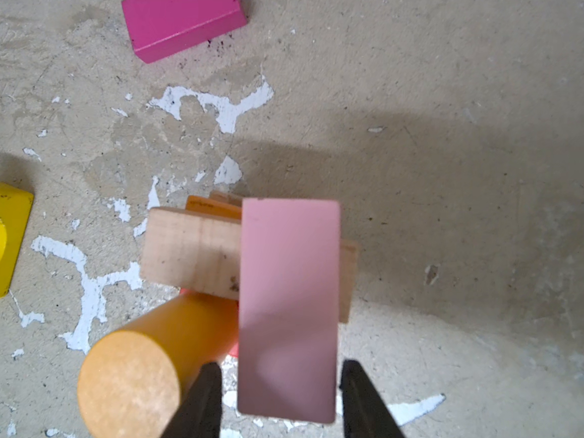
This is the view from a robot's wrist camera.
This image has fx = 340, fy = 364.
[request] On a centred gripper, which side is a bumper pad against the orange cylinder at (139, 370) least needed, right or left? Return JSON.
[reply] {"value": "right"}
[request] Which piece, right or left, would the orange cylinder at (139, 370) land in if the picture were sliced top to bottom at a point between the orange cylinder at (139, 370) and the pale pink bar at (290, 230)? Return JSON.
[reply] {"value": "left"}
[request] If I drag the magenta block at (189, 9) straight toward the pale pink bar at (290, 230), which way does it move in the image, left or right? Return JSON.
[reply] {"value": "right"}
[request] If this photo were printed as a transparency, would the magenta block at (189, 9) appear on the right or left when viewed face-up? Return JSON.
[reply] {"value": "left"}
[request] Sliding a ruler held flat across the picture from its top edge downward, which of the pale pink bar at (290, 230) or the magenta block at (189, 9) does the ruler reach first? Return JSON.
[reply] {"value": "the magenta block"}
[request] Turn the image upside down: which of the pale pink bar at (290, 230) or the orange cylinder at (139, 370) would now appear lower? Return JSON.
[reply] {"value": "the pale pink bar"}
